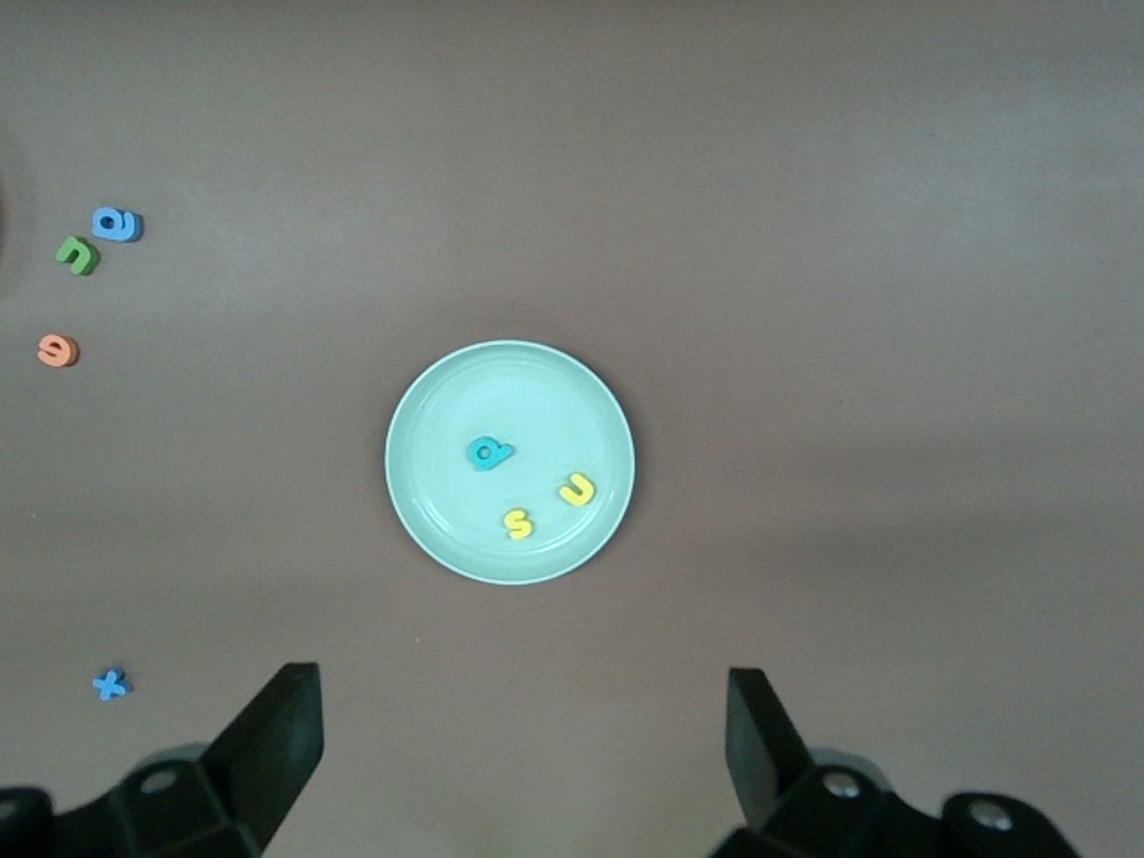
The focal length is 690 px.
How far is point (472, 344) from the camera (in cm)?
56.1
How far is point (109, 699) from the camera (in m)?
0.62
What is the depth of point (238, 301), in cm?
55.8
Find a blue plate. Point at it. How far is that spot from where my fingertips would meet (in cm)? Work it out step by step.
Where the fingertips would meet: at (531, 683), depth ≈ 16.4 cm
Blue plate: at (510, 454), depth ≈ 56.9 cm
Ahead = object depth - fingertip depth = 56.9 - 16.4 = 40.5 cm
Right of the fingertips ≈ -4.4 cm
Down from the fingertips ≈ -4.1 cm
Straight-line distance = √(ahead² + right² + down²) = √(40.5² + (-4.4)² + (-4.1)²) = 40.9 cm
